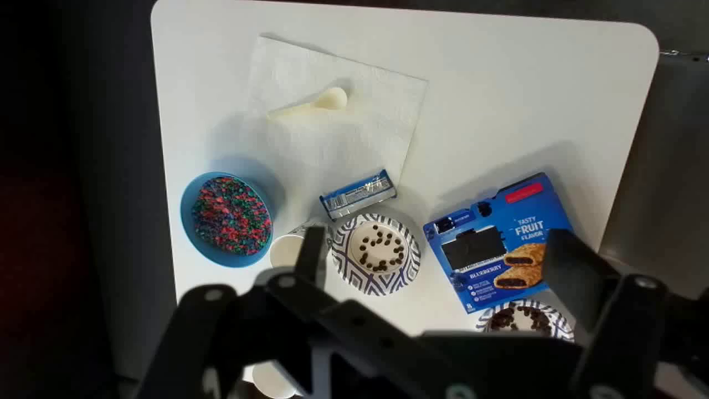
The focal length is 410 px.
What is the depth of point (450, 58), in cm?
58.1
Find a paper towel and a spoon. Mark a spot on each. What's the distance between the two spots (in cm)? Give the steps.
Paper towel: pixel (348, 143), depth ≈ 66.2 cm
Spoon: pixel (330, 100), depth ≈ 64.7 cm
Gap in the image plane ≈ 7.1 cm
Depth gap = 66.2 - 64.7 = 1.5 cm
Distance = sqrt(gap in the image plane^2 + depth gap^2) = sqrt(7.1^2 + 1.5^2) = 7.3 cm
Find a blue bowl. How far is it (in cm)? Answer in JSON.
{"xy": [220, 256], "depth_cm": 75.4}
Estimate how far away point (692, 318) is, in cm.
11.0
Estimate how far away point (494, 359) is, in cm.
8.9
